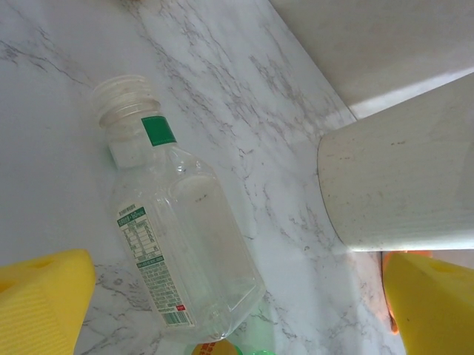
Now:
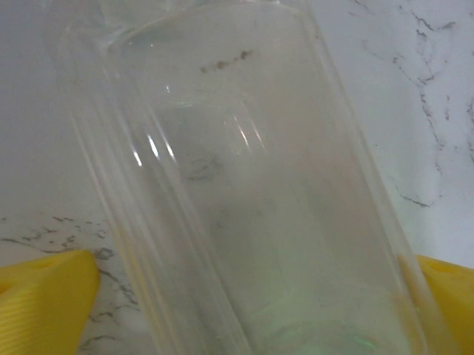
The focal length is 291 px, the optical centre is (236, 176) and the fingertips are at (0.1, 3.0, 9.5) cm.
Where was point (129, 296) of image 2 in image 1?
[131, 303]
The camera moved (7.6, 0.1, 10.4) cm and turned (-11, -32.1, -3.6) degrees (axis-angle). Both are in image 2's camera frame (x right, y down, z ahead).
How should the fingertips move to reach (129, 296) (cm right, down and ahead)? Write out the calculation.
Same point in image 1: (131, 303)
Lens distortion: small
Corrected for the turn = (131, 303) rotated by (11, 32.1, 3.6) degrees = (295, 235)
Parallax in x = 295 − 129 = 166 px
Pixels from centre = 295 − 236 = 59 px
Depth = (focal length × move right − pixels from centre × move ahead) / parallax = (291 × 7.6 − 59 × 10.4) / 166 = (2211.6 − 613.6) / 166 = 1598 / 166 = 9.6 cm
Right of the camera = (x − centre x) × depth / focal length = (129 − 236) × 9.6 / 291 = -3.5 cm
Down from the camera = (y − centre y) × depth / focal length = (296 − 176) × 9.6 / 291 = 4.0 cm
Offset = (right, down, depth) − fingertips = (-3.5, 4.0, 9.6) − (0.1, 3.0, 9.5) = (-3.6, 1.0, 0.1) cm
Between the fingers? maybe
